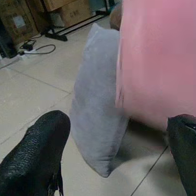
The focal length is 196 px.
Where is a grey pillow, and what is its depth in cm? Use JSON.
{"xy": [96, 100], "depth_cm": 51.4}
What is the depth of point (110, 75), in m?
0.467
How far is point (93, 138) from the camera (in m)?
0.564
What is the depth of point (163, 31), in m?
0.262
